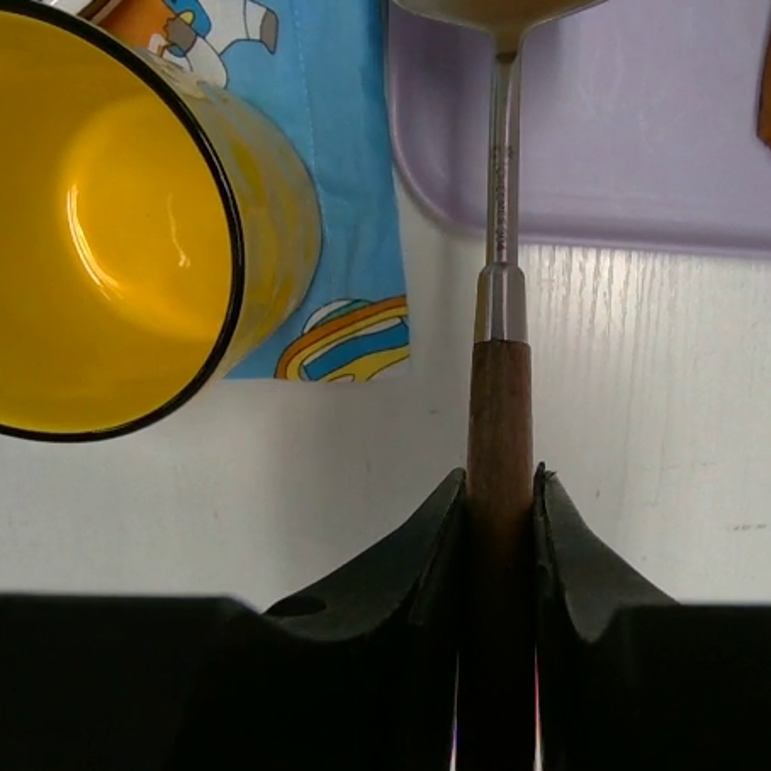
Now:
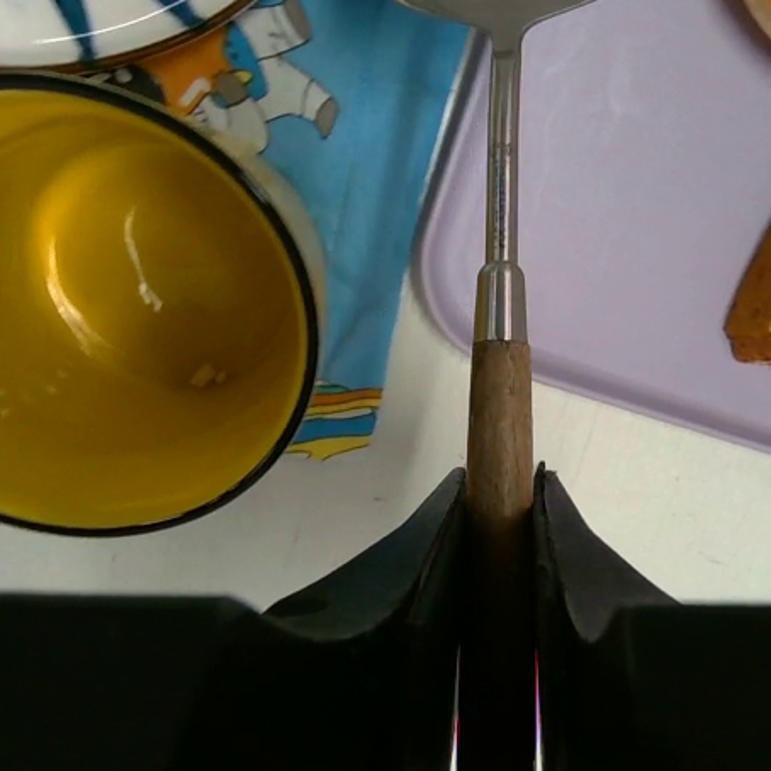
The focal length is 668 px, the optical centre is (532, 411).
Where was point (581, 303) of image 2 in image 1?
[582, 149]
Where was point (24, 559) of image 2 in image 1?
[145, 525]
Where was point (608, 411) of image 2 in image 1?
[650, 264]
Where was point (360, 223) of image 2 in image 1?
[333, 128]
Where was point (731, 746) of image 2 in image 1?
on the gripper
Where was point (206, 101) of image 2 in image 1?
[166, 53]
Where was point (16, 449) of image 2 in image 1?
[39, 381]
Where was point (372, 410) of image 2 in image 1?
[401, 319]
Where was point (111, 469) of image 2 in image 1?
[120, 385]
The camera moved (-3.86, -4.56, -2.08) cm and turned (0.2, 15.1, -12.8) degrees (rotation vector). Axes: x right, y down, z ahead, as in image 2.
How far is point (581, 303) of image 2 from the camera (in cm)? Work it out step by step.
Match in image 1: (582, 149)
Lens distortion: small
With the camera's turn undone = (582, 149) rotated by (-0.2, -15.1, 12.8) degrees = (463, 149)
Shift in y = 149 − 303 = -154 px
Pixels from centre = 149 − 411 = -262 px
Depth = (focal length × move down − pixels from centre × move ahead) ÷ shift = (668 × (-4.56) − (-262) × (-2.08)) ÷ (-154) = (-3046.08 − 544.96) ÷ (-154) = -3591.04 ÷ (-154) = 23.3 cm
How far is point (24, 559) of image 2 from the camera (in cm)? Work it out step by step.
Match in image 1: (145, 525)
Lens distortion: small
With the camera's turn undone = (145, 525) rotated by (-0.2, -15.1, 12.8) degrees = (-161, 422)
Shift in x = -161 − 24 = -185 px
Pixels from centre = -161 − 532 = -693 px
Depth = (focal length × move right − pixels from centre × move ahead) ÷ shift = (668 × (-3.86) − (-693) × (-2.08)) ÷ (-185) = (-2578.48 − 1441.44) ÷ (-185) = -4019.92 ÷ (-185) = 21.7 cm
